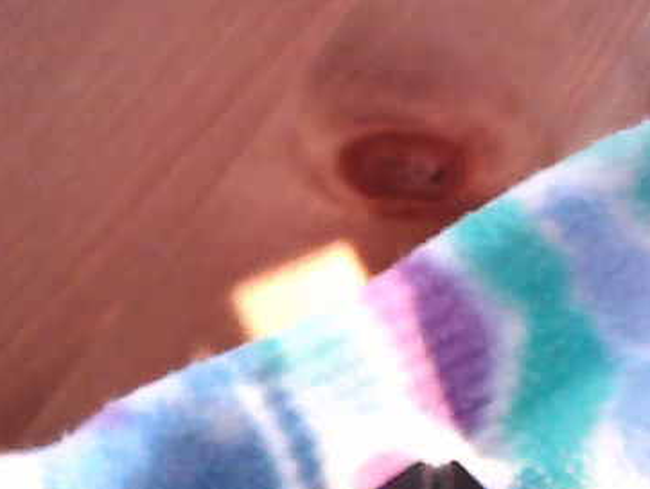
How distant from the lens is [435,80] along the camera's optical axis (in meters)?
0.150

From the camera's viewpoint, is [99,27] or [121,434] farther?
[99,27]

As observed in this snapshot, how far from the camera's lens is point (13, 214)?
0.132 m

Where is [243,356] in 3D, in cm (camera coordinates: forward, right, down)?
(12.7, -1.3, 1.7)

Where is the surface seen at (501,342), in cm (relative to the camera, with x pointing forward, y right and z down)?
(13.2, 2.9, 1.6)

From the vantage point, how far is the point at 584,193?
0.139 metres

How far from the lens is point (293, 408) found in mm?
124

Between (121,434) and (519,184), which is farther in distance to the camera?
(519,184)

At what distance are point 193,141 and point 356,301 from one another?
38mm

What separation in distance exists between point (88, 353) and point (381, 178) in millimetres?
56

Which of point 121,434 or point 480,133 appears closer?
point 121,434

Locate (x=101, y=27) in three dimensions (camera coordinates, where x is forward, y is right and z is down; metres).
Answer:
(0.142, -0.036, -0.035)

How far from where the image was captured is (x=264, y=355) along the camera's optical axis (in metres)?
0.127

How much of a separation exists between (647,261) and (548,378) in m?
0.027

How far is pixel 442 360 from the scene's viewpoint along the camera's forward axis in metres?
0.130

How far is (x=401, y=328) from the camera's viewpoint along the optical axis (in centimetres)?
13.1

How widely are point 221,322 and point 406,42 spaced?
6.1cm

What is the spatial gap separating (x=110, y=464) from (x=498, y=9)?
106 mm

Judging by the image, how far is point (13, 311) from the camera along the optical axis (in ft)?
0.423

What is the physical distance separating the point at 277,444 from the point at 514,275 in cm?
4.8

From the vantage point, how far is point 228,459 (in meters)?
0.121
